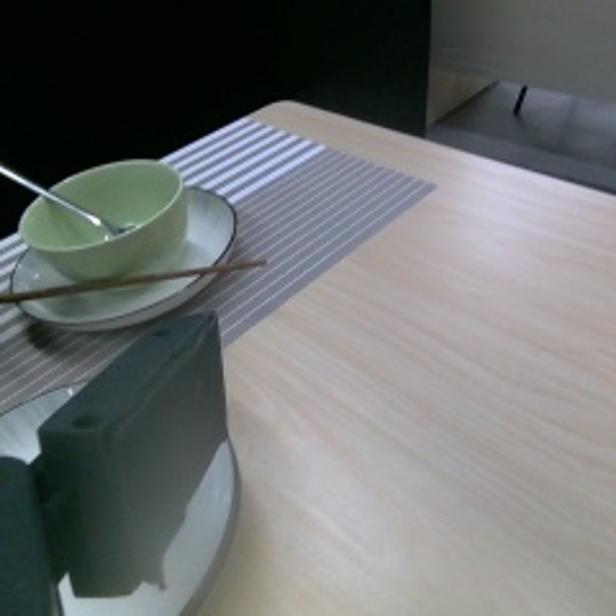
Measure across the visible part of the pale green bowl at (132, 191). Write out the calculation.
Actual span ≈ 12.3 cm
Edge pixels: (19, 232), (187, 209)
Span in pixels = √((187 − 19)² + (232 − 209)²) = 170 px
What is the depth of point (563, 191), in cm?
50.5
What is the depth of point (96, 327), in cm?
39.7
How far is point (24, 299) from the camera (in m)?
0.404
